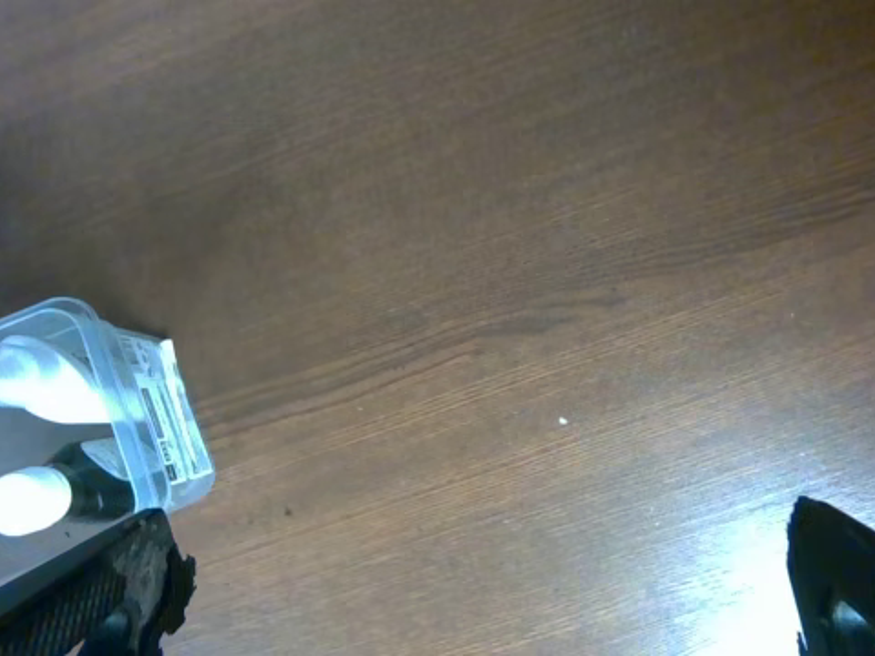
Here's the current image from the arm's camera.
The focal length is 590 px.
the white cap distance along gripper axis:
0.15 metres.
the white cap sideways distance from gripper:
0.21 metres left.
